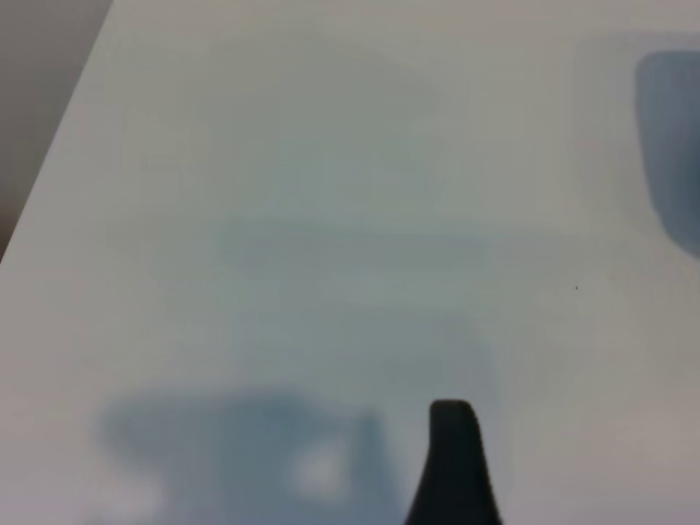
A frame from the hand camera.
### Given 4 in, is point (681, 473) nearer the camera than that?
Nope.

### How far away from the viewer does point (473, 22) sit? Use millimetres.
425 mm.

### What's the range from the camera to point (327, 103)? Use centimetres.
It's 37.9 cm away.

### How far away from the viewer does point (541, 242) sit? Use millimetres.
That's 323 mm.

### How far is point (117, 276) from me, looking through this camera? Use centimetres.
It's 30.9 cm away.

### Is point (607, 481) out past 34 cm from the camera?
Nope.

